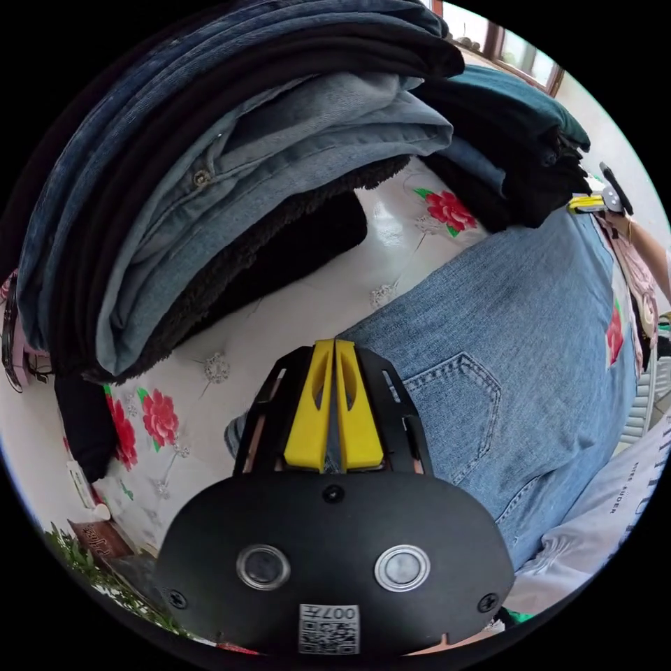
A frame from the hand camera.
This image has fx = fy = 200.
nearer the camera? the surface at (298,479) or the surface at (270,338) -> surface at (298,479)
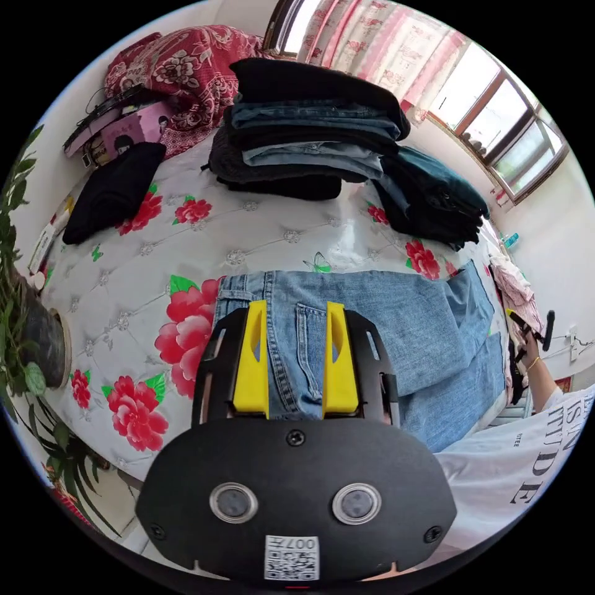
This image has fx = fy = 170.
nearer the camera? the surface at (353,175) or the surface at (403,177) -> surface at (353,175)
